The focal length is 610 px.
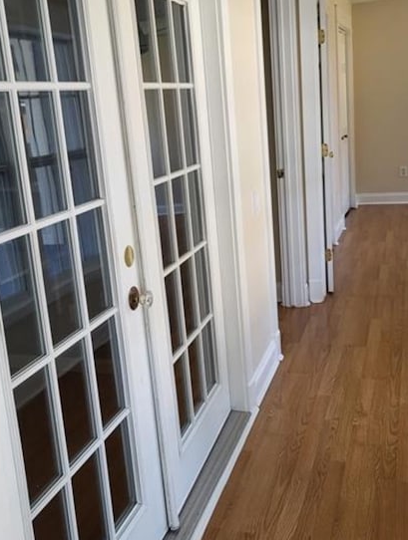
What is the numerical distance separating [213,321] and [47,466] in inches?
49.2

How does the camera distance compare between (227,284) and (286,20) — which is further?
(286,20)

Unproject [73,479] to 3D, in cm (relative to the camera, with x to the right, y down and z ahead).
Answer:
(-35, 57, 166)

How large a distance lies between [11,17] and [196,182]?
1.22 metres

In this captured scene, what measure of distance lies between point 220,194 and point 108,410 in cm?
118

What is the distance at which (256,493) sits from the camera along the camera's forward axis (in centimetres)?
242

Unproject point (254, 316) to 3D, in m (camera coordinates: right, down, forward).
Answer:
(0.26, 0.23, 3.11)

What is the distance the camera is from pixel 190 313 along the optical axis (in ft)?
8.05

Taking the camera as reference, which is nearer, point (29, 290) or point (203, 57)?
point (29, 290)

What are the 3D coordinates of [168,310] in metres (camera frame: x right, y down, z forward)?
(-0.13, 0.15, 2.22)

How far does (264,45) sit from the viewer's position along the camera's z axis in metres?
4.03

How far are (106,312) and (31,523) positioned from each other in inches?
23.2

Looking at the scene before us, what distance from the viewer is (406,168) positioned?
752 cm

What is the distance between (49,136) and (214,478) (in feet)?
5.22

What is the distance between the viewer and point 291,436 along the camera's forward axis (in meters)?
2.79

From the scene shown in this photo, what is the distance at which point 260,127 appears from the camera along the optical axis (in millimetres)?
3159

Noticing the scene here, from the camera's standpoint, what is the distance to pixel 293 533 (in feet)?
7.16

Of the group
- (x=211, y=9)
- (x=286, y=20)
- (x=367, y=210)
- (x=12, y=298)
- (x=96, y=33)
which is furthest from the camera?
(x=367, y=210)

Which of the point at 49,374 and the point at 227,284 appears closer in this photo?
the point at 49,374

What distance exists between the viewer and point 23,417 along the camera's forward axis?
143 centimetres

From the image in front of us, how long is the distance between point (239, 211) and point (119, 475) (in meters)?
1.33

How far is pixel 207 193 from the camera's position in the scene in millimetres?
2572

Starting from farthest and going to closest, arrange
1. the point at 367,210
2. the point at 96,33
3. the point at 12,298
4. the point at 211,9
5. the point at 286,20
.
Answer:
the point at 367,210
the point at 286,20
the point at 211,9
the point at 96,33
the point at 12,298
